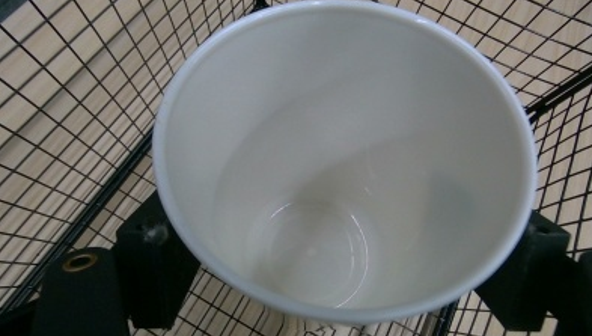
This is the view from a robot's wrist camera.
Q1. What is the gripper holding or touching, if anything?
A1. The gripper is holding a white cup between its black fingers.

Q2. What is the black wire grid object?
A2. A wire mesh basket

Q3. From the viewpoint of this shot, is the cup at x=344, y=158 under 7 cm away? Return a boolean.
A3. False

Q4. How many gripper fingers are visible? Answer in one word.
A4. Two

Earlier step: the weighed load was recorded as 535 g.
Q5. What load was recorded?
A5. 535 g

